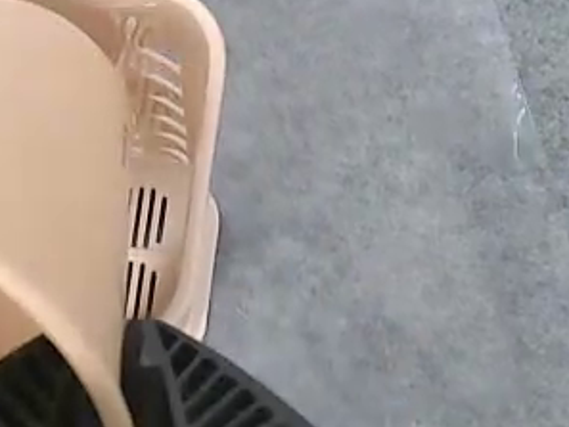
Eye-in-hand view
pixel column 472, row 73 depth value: 347 millimeters
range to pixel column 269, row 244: 327 millimeters
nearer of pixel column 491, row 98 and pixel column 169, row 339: pixel column 169, row 339
